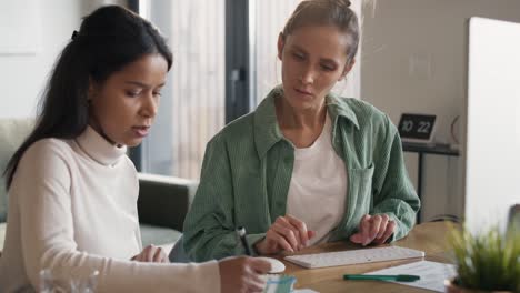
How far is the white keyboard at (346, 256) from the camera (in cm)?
227.9
